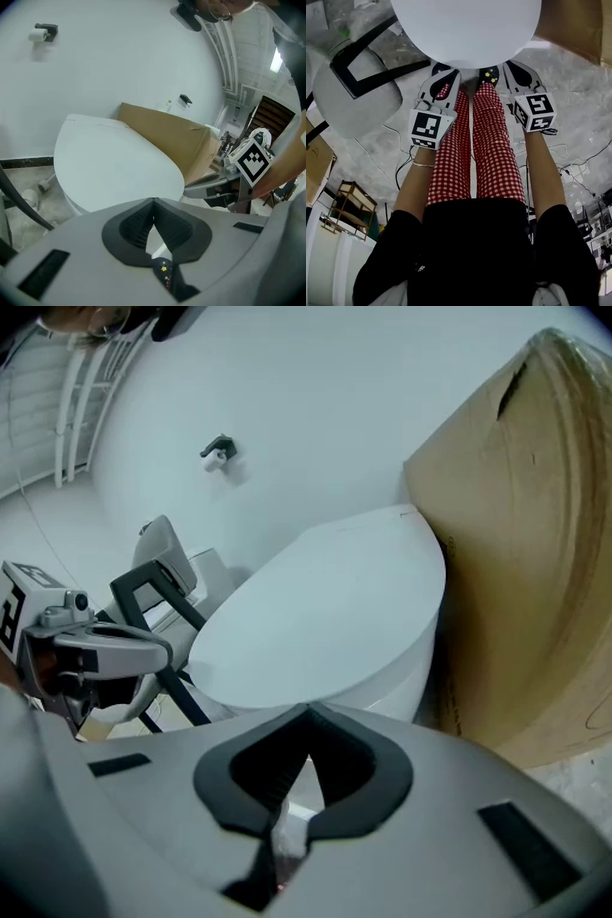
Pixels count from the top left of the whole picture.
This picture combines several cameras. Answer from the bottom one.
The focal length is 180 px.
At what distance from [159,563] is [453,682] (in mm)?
655

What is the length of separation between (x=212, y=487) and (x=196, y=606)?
71.3 cm

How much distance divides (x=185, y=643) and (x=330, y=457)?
2.864 feet

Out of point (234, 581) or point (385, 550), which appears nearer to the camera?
point (385, 550)

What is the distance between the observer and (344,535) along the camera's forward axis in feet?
1.340

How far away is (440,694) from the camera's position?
38.1 cm

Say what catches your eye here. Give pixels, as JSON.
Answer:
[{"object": "lid", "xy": [330, 606]}]

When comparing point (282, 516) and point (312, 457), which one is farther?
point (282, 516)

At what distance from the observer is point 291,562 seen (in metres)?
0.387

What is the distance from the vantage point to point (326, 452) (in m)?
0.620

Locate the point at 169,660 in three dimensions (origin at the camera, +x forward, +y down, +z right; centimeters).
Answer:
(13.8, 4.4, -12.4)

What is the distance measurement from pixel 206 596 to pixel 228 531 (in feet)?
1.471

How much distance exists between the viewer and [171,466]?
0.852 metres

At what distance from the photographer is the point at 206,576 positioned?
93.7 centimetres

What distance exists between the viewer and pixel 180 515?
108.9cm

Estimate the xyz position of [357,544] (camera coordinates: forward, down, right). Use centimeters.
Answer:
(32.3, -12.9, 9.9)

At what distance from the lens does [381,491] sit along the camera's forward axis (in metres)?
0.649

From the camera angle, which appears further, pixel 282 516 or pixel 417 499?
pixel 282 516
